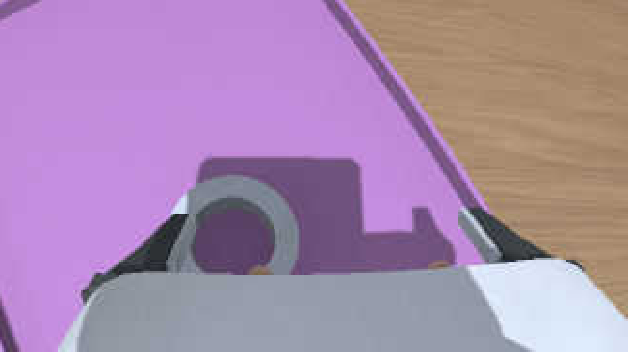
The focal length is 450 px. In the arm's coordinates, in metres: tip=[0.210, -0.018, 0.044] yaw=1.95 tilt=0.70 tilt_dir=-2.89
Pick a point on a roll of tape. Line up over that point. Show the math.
Roll of tape: at (241, 199)
Going straight down, the gripper lands at: (309, 246)
Offset right in the picture ≈ -0.028 m
Offset up in the picture ≈ 0.014 m
Picture right, in the arm's axes = (cos(yaw), sin(yaw)) = (cos(1.95), sin(1.95)) = (-0.370, 0.929)
Picture up, in the arm's axes = (-sin(yaw), cos(yaw)) = (-0.929, -0.370)
Move = offset right × picture right + offset up × picture up = -0.028 × (-0.370, 0.929) + 0.014 × (-0.929, -0.370) = (-0.003, -0.031) m
Target = tip + move = (0.210, -0.018) + (-0.003, -0.031) = (0.207, -0.049) m
Distance to move = √((-0.003)² + (-0.031)²) = 0.031 m
Lined up before the move (within 0.02 m)? 0.031 ≥ 0.02, so no
